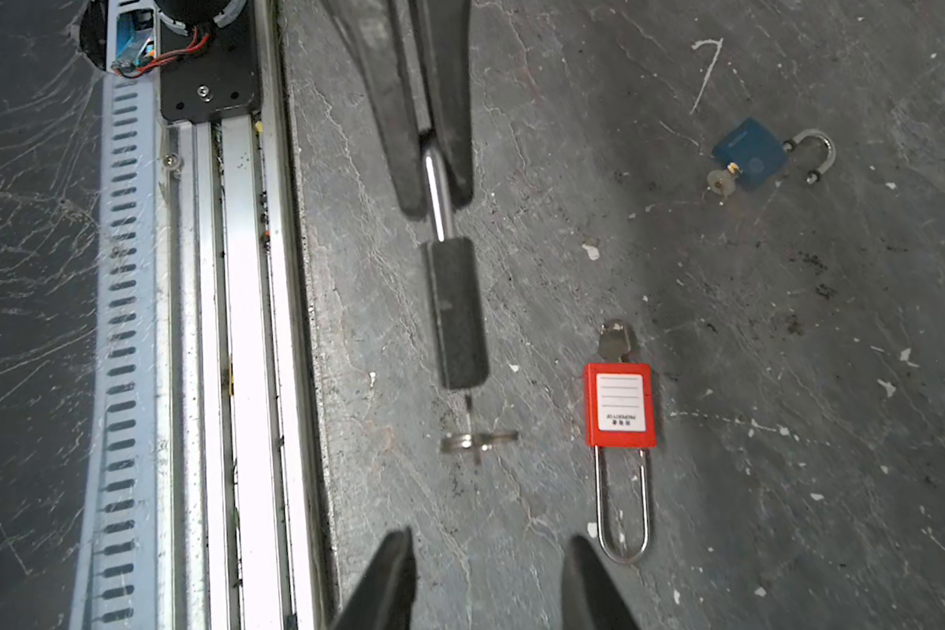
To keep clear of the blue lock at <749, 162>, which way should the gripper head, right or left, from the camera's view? left
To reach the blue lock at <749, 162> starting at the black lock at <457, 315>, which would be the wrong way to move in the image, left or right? left
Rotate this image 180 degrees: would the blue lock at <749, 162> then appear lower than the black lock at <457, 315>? yes
